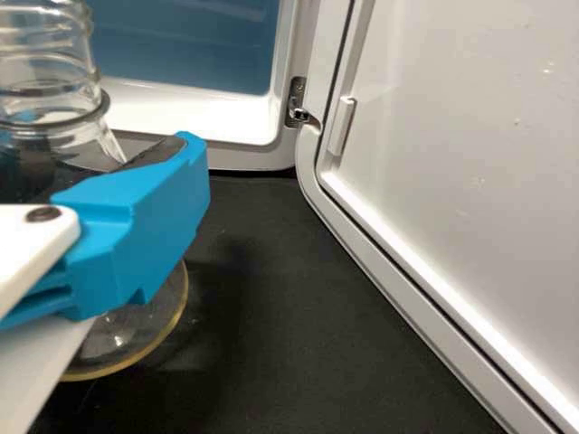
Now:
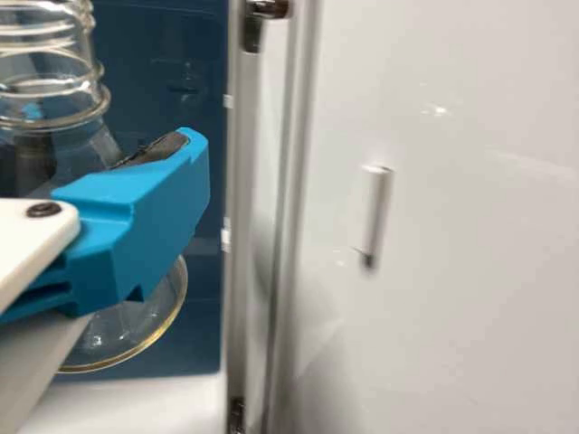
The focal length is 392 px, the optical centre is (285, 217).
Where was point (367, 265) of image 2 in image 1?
out of view
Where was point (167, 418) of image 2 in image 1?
[216, 107]
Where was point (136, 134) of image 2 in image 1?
out of view
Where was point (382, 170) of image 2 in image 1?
out of view
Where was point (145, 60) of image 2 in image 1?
out of view
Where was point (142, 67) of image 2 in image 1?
out of view
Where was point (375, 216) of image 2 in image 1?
out of view
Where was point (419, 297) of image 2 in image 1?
out of view
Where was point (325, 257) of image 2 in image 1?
out of view
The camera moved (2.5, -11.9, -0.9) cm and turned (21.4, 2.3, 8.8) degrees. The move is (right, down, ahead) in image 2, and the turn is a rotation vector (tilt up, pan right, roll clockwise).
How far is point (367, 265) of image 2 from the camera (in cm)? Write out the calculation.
In image 1: out of view, so can't triangulate
Depth ≈ 15.7 cm
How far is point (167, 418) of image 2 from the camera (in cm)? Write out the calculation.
In image 1: (216, 107)
Lens distortion: small
With the camera's turn undone = (216, 107) rotated by (-21.4, -2.3, -8.8) degrees = (197, 268)
Disparity in y = 268 − 418 = -150 px
Pixels from centre = 268 − 217 = 51 px
Depth = (focal length × move down − pixels from centre × move ahead) ÷ disparity = (392 × (-11.9) − 51 × (-0.9)) ÷ (-150) = (-4664.8 − (-45.9)) ÷ (-150) = -4618.9 ÷ (-150) = 30.8 cm
